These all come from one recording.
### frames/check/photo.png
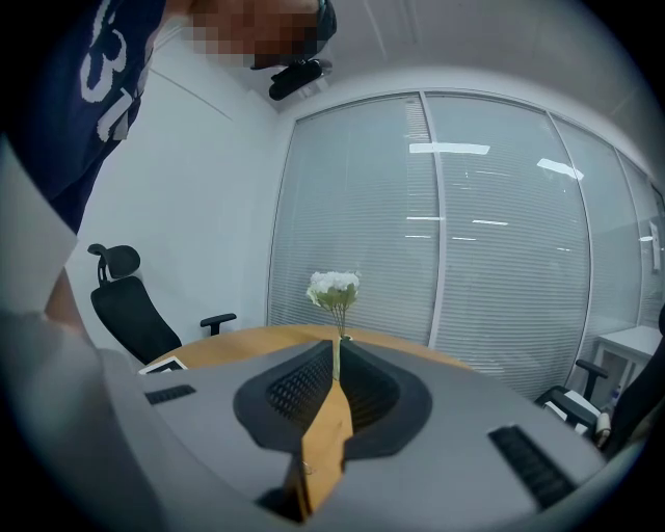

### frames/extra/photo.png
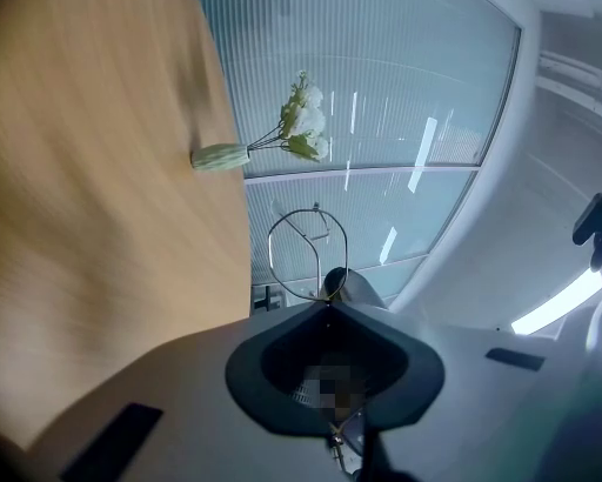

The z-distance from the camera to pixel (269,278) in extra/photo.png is 159.6 centimeters.
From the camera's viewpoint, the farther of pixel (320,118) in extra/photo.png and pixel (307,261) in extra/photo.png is pixel (307,261) in extra/photo.png.
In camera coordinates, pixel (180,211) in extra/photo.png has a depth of 30.0 centimeters.
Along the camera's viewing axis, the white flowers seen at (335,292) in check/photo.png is 34.7 centimeters out.
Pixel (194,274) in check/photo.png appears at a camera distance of 79.6 centimeters.
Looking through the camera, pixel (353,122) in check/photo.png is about 88.3 centimeters away.
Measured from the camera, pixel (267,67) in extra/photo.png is 49.1 centimeters away.
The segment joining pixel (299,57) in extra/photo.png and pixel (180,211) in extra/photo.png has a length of 68.1 centimeters.
